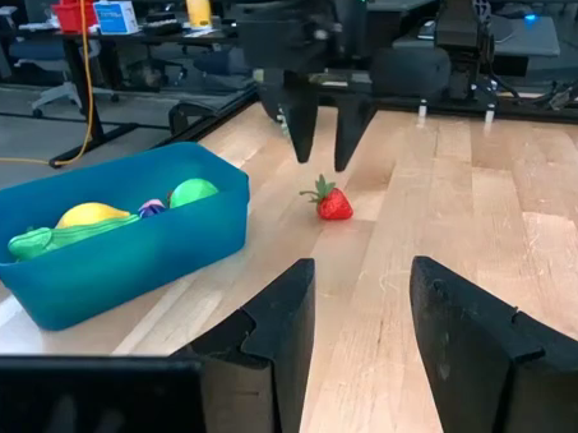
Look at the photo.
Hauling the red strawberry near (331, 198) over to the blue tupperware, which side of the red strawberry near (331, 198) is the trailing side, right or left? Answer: right
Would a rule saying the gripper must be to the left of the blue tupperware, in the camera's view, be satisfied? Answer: no
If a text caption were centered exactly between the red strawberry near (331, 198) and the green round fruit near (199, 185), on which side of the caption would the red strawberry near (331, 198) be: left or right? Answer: right
